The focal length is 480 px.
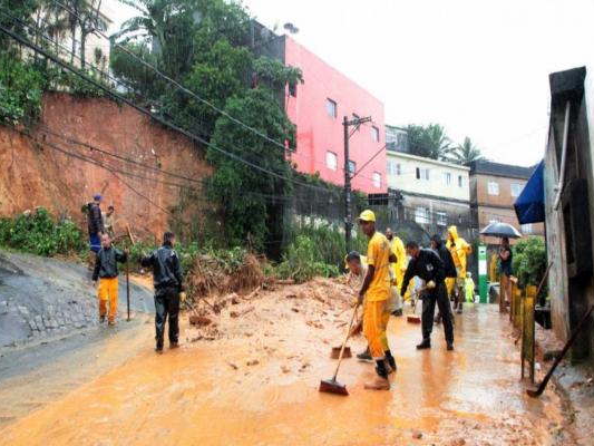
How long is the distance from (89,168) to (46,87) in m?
3.43

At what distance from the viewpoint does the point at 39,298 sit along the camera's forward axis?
9.91 m

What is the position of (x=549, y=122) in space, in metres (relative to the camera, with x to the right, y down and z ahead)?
(3.46, -1.38, 6.61)

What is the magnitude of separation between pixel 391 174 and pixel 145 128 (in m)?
20.5

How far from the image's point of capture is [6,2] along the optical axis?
18460 millimetres

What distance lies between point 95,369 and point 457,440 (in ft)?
15.8

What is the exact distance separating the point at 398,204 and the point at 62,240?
76.8 ft

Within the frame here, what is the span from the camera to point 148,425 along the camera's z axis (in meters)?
4.24

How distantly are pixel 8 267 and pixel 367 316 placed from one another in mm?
9117

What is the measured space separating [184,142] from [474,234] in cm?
2658

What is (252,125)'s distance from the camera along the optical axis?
67.2 feet

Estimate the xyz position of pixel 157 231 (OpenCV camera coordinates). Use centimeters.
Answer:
(-605, 36, 2083)

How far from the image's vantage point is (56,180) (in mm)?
18139

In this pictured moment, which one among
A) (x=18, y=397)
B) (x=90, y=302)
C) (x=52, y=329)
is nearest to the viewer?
(x=18, y=397)

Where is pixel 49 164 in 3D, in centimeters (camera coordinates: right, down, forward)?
(-937, -222, 1812)

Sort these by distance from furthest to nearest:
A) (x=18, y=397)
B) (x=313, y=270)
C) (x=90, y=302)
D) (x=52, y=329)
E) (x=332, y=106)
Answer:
(x=332, y=106), (x=313, y=270), (x=90, y=302), (x=52, y=329), (x=18, y=397)

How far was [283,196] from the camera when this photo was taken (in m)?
22.8

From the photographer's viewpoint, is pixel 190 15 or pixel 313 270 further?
pixel 190 15

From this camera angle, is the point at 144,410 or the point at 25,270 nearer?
the point at 144,410

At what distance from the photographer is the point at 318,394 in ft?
16.8

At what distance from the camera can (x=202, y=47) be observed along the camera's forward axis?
22.5m

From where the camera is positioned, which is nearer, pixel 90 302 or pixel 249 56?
pixel 90 302

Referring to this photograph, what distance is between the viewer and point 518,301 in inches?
263
